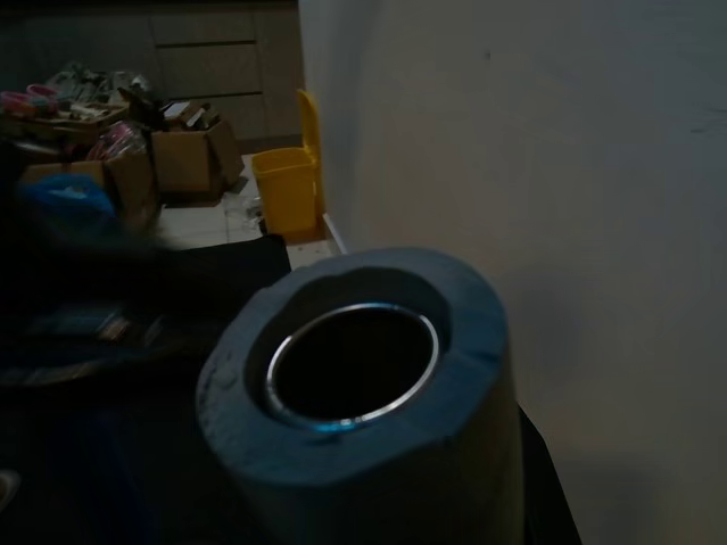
What's the camera's distance to the spot at pixel (676, 89), in centimetres?
approx. 21.9 centimetres
Please report the distance between the lens and the spot at pixel (493, 447). Give it in centimetres.
approx. 6.0 centimetres
Distance of the spot at pixel (507, 368) from the lens, in centimetres?
approx. 6.4 centimetres
How far away from the viewer does the spot at pixel (272, 494) sit, in centimetres?
approx. 5.7 centimetres
Need depth of the spot at pixel (413, 258) from the camera. Give it in centimetres.
approx. 7.9 centimetres
